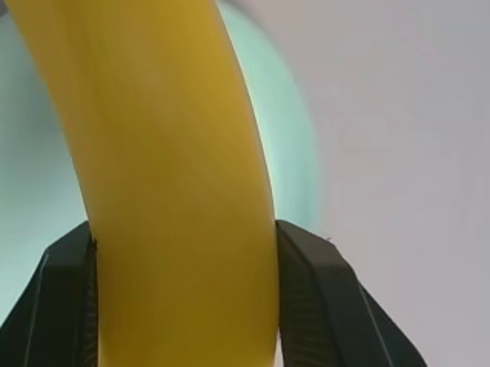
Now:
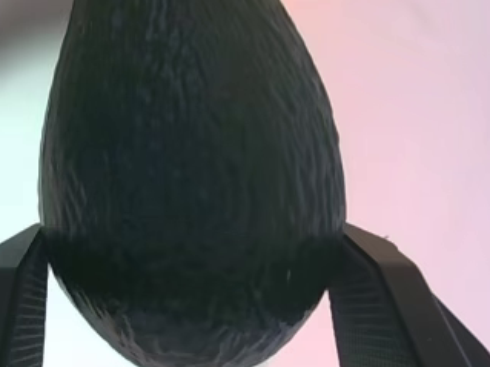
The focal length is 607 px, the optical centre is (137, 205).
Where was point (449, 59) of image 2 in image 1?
[444, 29]
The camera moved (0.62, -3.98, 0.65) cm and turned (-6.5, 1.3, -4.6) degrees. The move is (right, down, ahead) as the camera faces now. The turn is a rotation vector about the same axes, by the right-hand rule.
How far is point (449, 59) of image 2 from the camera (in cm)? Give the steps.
Same point in image 1: (444, 29)
Lens distortion: small
With the camera's turn undone = (444, 29) rotated by (6.5, -1.3, 4.6) degrees = (454, -20)
Shift in y = -20 - 59 = -79 px
Pixels from centre = -20 - 205 = -225 px
Depth = (focal length * move down - pixels from centre * move ahead) / shift = (607 * (-3.98) - (-225) * 0.65) / (-79) = (-2415.86 - (-146.25)) / (-79) = -2269.61 / (-79) = 28.7 cm
